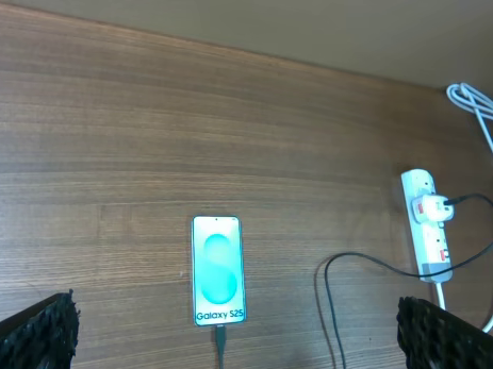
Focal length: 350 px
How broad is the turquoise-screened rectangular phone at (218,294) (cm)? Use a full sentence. A gripper closing on the turquoise-screened rectangular phone at (218,294) needs an opening of about 7.0 cm.
